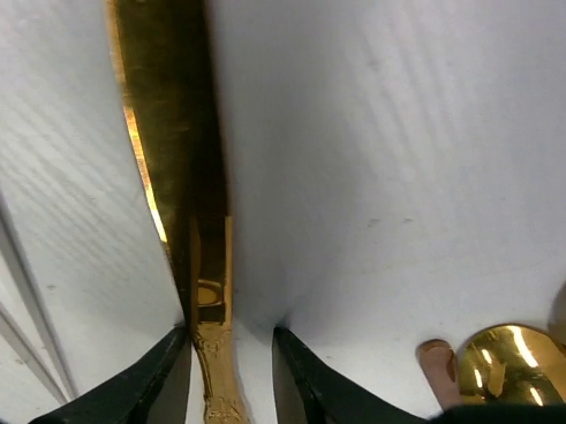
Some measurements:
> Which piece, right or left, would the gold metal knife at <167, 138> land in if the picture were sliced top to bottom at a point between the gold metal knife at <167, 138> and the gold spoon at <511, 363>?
Left.
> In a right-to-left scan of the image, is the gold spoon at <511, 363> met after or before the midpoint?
Before.
